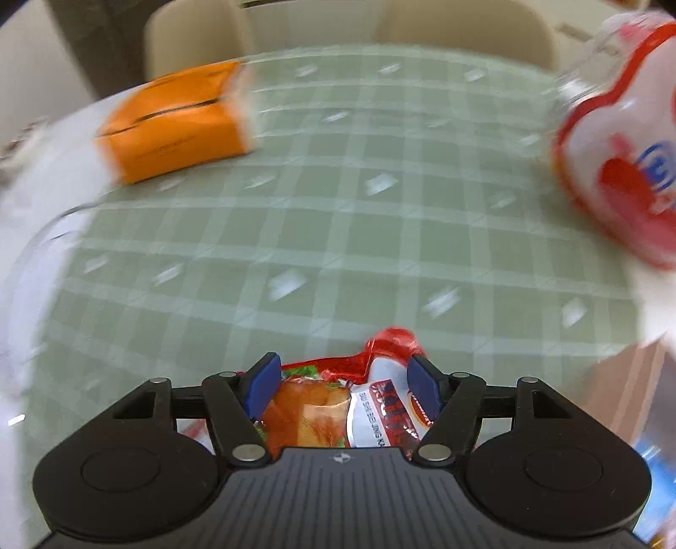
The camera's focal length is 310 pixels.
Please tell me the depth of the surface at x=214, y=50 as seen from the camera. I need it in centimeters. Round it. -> 77 cm
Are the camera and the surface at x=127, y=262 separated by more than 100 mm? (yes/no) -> yes
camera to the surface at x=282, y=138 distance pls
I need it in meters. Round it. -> 0.27 m
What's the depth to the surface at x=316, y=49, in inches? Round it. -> 12 in
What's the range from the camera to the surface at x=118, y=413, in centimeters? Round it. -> 6 cm
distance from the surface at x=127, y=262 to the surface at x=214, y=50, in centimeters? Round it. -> 97 cm
